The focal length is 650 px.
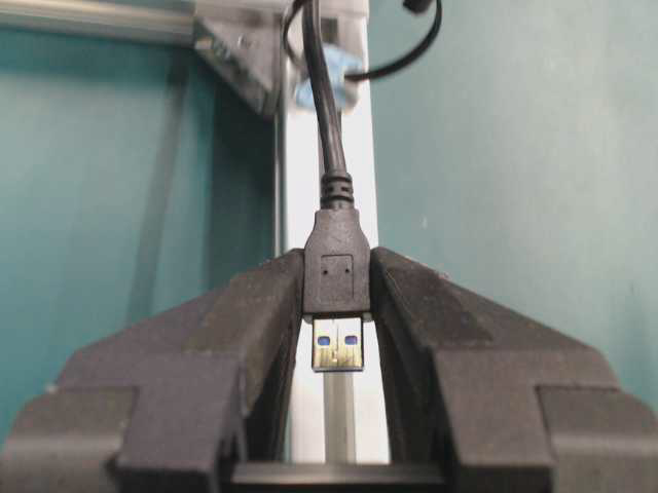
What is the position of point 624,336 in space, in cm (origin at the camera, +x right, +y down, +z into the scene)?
(11.4, 3.5, 24.2)

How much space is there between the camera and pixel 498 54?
0.274 metres

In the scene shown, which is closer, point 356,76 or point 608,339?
point 356,76

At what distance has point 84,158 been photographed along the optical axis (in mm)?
220

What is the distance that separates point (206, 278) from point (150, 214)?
0.029 metres

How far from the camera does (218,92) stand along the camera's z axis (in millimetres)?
240

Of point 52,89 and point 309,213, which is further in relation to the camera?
point 52,89

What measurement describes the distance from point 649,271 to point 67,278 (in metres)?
0.214

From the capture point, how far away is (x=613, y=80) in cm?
28.4

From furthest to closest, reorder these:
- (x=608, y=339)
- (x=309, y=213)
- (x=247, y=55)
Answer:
(x=608, y=339)
(x=247, y=55)
(x=309, y=213)

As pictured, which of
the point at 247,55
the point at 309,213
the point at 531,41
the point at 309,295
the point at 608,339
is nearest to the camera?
the point at 309,295

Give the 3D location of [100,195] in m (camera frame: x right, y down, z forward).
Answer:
(-0.072, -0.016, 0.217)

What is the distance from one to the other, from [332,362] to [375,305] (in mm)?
14

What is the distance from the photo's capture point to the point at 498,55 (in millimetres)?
274

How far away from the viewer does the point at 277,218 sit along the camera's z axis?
21.3 centimetres

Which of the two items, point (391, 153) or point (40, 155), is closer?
point (40, 155)

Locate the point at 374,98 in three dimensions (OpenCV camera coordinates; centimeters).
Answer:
(2.2, -5.6, 25.3)

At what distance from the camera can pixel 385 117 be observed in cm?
25.1

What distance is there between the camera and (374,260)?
5.16 inches

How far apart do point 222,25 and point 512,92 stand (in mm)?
123

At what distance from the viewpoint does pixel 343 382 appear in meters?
0.182

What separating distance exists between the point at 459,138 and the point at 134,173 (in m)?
0.123
